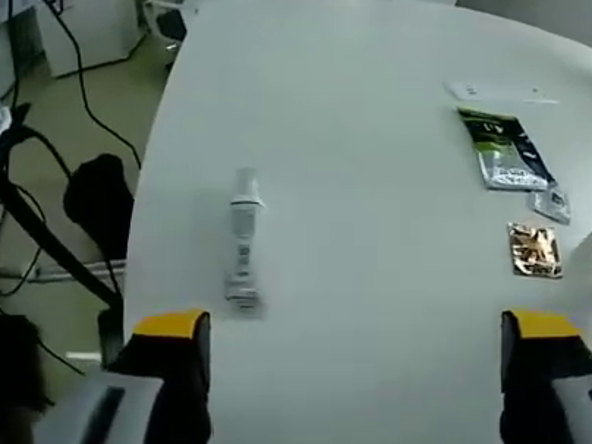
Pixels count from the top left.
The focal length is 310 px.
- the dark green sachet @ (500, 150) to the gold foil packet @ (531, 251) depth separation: 80 mm
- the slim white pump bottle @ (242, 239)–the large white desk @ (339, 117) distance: 215 mm
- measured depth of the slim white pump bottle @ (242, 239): 238 mm
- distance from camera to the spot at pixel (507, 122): 366 mm
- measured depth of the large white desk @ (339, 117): 367 mm
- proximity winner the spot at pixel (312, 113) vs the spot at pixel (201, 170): The spot at pixel (201, 170)
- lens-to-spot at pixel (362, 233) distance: 274 mm
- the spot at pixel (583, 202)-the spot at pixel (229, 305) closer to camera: The spot at pixel (229, 305)
